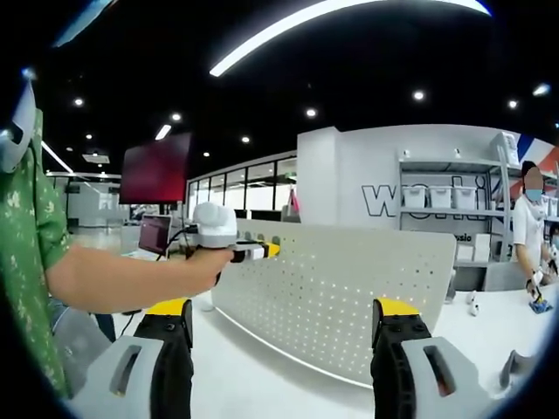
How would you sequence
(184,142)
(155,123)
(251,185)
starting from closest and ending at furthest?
(184,142), (155,123), (251,185)

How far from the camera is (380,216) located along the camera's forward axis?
2399 millimetres

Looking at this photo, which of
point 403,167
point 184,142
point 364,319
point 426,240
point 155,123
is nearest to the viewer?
point 426,240

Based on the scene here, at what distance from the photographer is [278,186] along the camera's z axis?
423.8cm

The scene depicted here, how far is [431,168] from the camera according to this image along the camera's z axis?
1746 millimetres

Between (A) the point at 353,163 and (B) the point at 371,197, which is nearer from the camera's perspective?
(B) the point at 371,197

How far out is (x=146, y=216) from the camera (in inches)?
36.74

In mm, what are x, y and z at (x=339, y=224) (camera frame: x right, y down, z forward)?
(878, 133, 2762)

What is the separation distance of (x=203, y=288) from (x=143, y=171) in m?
0.883

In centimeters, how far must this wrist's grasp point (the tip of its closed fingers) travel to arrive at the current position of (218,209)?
20.0

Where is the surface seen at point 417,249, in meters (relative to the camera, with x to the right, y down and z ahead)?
(0.219, 0.053, 0.237)

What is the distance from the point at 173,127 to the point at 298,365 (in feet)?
13.845

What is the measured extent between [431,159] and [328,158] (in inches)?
60.33

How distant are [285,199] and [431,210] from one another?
3049 mm

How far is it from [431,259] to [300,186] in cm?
281.6

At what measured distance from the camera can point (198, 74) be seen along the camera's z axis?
1865 mm

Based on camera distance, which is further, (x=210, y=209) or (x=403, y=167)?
(x=403, y=167)

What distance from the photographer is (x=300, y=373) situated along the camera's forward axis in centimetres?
33.4

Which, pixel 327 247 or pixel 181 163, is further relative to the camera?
pixel 181 163

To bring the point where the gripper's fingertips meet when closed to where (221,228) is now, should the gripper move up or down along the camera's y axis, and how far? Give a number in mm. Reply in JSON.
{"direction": "up", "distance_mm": 36}

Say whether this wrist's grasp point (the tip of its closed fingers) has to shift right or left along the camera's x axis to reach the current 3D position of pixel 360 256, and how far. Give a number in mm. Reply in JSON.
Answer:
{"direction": "right", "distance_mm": 127}

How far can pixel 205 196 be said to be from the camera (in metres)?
6.338

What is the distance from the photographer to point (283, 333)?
1.369 feet

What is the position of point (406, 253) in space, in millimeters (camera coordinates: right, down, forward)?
(204, 61, 250)

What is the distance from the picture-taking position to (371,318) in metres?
0.280

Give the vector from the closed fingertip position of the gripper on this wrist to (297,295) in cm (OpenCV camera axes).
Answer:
(2.3, 12.5, 26.4)

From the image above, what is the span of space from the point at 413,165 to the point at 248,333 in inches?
91.43
